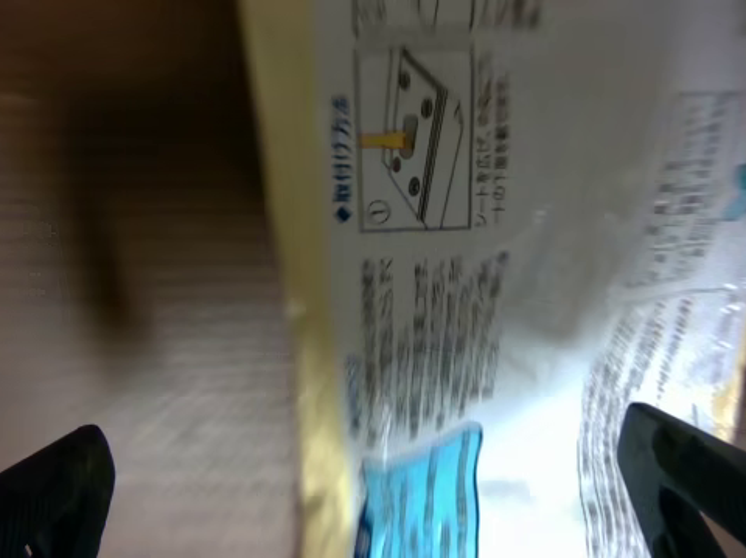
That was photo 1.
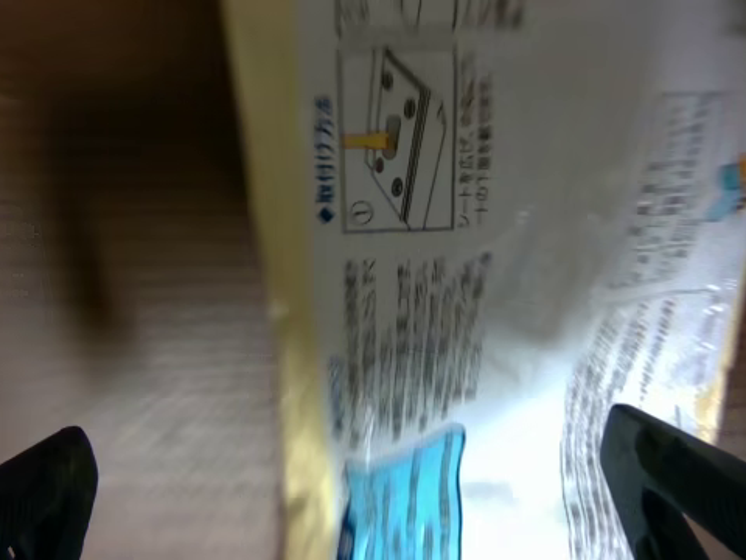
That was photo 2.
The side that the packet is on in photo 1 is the right.
